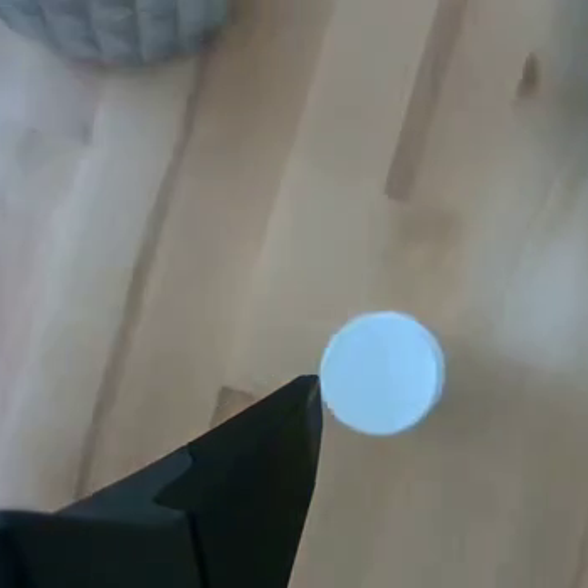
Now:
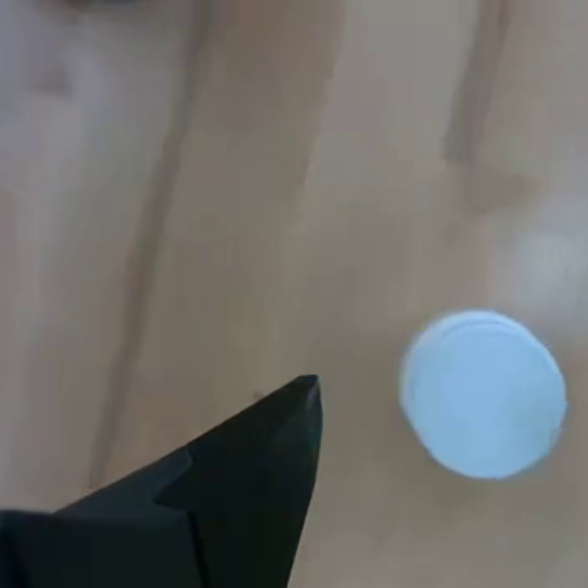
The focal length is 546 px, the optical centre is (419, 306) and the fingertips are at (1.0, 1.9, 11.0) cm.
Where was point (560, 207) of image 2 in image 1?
[479, 237]
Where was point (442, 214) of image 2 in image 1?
[382, 241]
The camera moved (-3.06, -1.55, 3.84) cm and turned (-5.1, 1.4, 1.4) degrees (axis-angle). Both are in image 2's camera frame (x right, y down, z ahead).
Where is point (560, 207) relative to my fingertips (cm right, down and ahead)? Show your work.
In image 1: (479, 237)
Lens distortion: small
Corrected for the turn = (479, 237) rotated by (5.1, -1.4, -1.4) degrees = (464, 186)
Parallax in x = 464 − 560 = -96 px
Pixels from centre = 464 − 419 = 45 px
Depth = (focal length × move right − pixels from centre × move ahead) / parallax = (546 × (-3.06) − 45 × 3.84) / (-96) = (-1670.76 − 172.8) / (-96) = -1843.56 / (-96) = 19.2 cm
Right of the camera = (x − centre x) × depth / focal length = (560 − 419) × 19.2 / 546 = 5.0 cm
Down from the camera = (y − centre y) × depth / focal length = (207 − 306) × 19.2 / 546 = -3.5 cm
Offset = (right, down, depth) − fingertips = (5.0, -3.5, 19.2) − (1.0, 1.9, 11.0) = (4.0, -5.4, 8.2) cm
Would closing now pinch that exact spot? no
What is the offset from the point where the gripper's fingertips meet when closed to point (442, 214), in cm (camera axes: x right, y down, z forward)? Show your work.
In image 1: (382, 241)
Lens distortion: small
Corrected for the turn = (382, 241) rotated by (5.1, -1.4, -1.4) degrees = (366, 192)
Parallax in x = 366 − 442 = -76 px
Pixels from centre = 366 − 419 = -53 px
Depth = (focal length × move right − pixels from centre × move ahead) / parallax = (546 × (-3.06) − (-53) × 3.84) / (-76) = (-1670.76 − (-203.52)) / (-76) = -1467.24 / (-76) = 19.3 cm
Right of the camera = (x − centre x) × depth / focal length = (442 − 419) × 19.3 / 546 = 0.8 cm
Down from the camera = (y − centre y) × depth / focal length = (214 − 306) × 19.3 / 546 = -3.3 cm
Offset = (right, down, depth) − fingertips = (0.8, -3.3, 19.3) − (1.0, 1.9, 11.0) = (-0.2, -5.2, 8.3) cm
Would closing now pinch that exact spot? no
